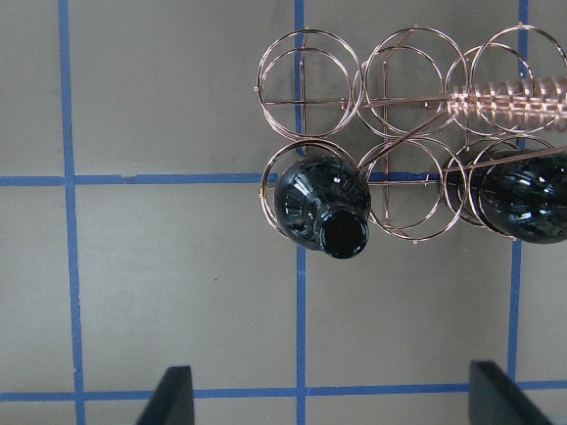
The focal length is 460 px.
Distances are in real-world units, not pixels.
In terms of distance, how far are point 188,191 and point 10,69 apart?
0.222m

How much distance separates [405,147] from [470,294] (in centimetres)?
17.9

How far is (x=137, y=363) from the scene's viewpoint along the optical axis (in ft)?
1.668

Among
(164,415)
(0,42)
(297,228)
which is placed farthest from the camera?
(0,42)

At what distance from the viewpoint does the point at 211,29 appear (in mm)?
472

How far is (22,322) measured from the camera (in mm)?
503

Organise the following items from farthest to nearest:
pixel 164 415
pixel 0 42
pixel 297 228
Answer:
pixel 0 42, pixel 297 228, pixel 164 415

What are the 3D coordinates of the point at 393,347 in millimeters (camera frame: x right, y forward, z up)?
(123, 508, -150)

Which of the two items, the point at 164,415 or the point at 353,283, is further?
the point at 353,283

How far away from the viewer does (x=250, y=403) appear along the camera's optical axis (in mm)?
514

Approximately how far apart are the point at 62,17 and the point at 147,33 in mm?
88

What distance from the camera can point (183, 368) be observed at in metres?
0.141

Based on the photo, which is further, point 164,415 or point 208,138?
point 208,138

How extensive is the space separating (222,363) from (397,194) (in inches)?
10.52

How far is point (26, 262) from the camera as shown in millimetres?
496

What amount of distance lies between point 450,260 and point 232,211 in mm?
246

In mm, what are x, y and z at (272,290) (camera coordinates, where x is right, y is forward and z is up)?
(-12, 501, -85)

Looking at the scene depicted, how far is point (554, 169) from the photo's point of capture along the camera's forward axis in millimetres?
318

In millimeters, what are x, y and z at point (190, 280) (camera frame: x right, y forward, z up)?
(-101, 499, -74)

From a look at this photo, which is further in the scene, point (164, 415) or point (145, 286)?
point (145, 286)

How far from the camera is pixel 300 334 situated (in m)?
0.506

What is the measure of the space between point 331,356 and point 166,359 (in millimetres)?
182

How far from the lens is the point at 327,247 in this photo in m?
0.237
